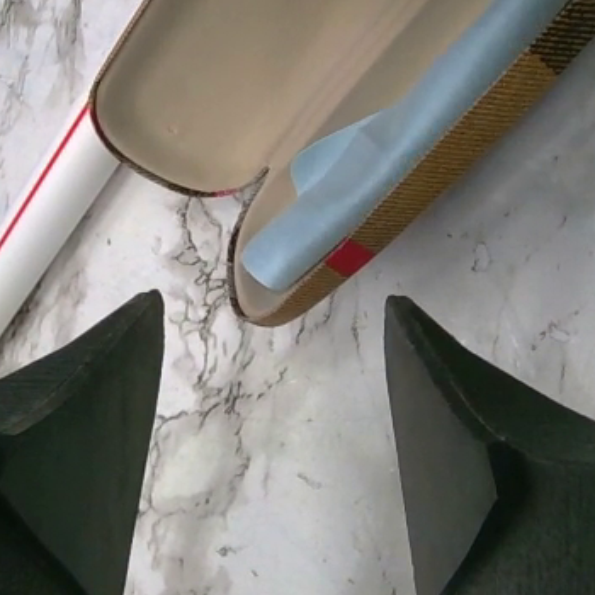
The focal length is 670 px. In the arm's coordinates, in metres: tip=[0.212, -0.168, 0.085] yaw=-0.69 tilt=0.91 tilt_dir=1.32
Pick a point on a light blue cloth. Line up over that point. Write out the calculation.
Light blue cloth: pixel (352, 167)
Where the gripper would land: (324, 292)
Offset right in the picture: about 0.000 m
Offset up in the picture: about 0.032 m
Picture right, in the arm's axes = (cos(yaw), sin(yaw)) = (cos(-0.69), sin(-0.69)) = (0.771, -0.637)
Picture up, in the arm's axes = (-sin(yaw), cos(yaw)) = (0.637, 0.771)
Move = offset right * picture right + offset up * picture up = 0.000 * (0.771, -0.637) + 0.032 * (0.637, 0.771) = (0.020, 0.025) m
Target = tip + move = (0.212, -0.168) + (0.020, 0.025) = (0.232, -0.143) m
Length of the move = sqrt(0.020^2 + 0.025^2) = 0.032 m
Lined up before the move (within 0.02 m)? 0.032 >= 0.02, so no
